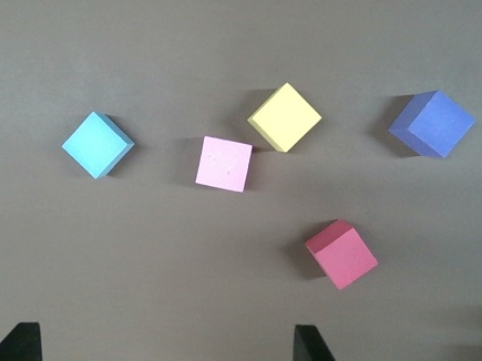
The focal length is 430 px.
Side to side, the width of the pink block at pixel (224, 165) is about 5.9 centimeters.
